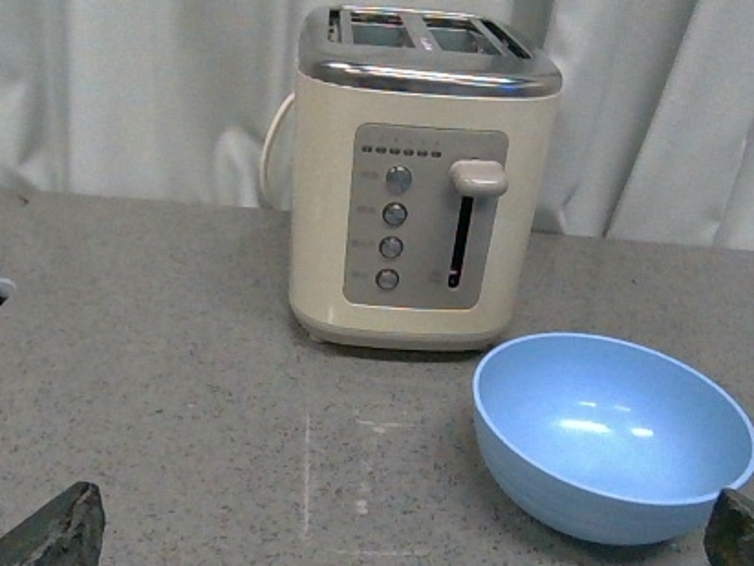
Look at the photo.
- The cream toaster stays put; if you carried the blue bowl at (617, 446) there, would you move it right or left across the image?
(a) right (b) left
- b
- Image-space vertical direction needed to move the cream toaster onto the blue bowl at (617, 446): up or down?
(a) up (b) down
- b
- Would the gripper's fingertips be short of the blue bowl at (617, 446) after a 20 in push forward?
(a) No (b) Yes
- a
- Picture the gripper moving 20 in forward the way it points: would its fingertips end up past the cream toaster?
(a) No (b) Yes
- b
